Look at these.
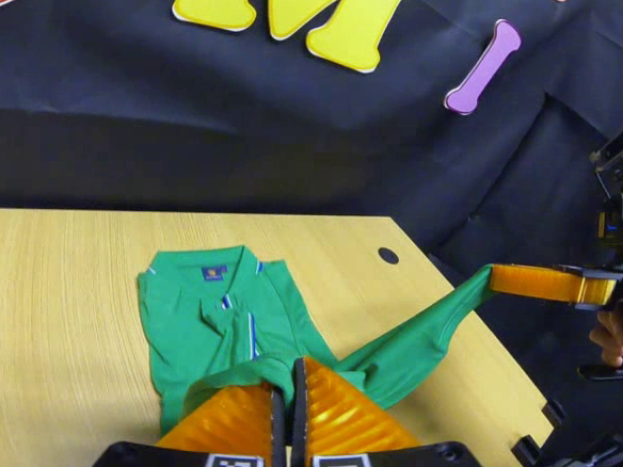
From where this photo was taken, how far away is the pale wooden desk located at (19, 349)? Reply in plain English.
0.247 m.

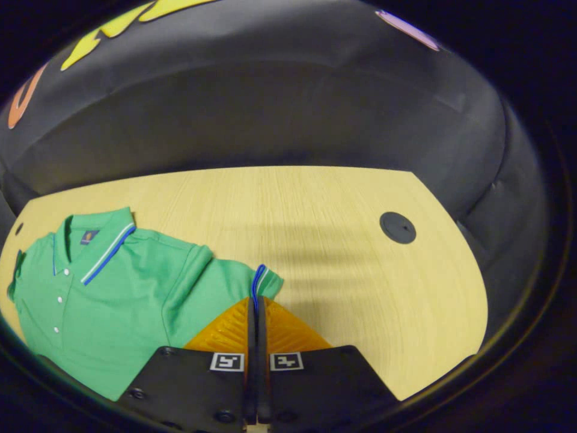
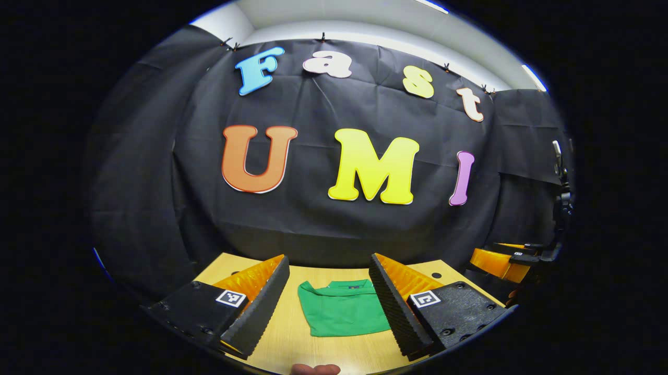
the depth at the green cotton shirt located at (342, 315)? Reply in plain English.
It's 0.350 m away.

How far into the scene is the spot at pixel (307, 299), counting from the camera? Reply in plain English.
Around 0.418 m.

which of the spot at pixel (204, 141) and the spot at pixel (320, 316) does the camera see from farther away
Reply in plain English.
Looks like the spot at pixel (204, 141).

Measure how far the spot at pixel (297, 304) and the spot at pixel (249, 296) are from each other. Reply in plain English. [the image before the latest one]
Around 0.039 m, point to point.

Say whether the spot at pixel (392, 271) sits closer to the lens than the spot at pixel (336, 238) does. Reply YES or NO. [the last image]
YES.

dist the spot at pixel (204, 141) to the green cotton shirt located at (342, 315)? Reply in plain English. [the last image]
That's roughly 0.837 m.

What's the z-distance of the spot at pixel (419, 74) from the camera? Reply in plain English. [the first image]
Estimated at 0.539 m.

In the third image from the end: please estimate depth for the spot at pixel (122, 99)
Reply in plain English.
Close to 0.361 m.

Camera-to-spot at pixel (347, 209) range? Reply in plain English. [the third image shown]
Close to 0.588 m.

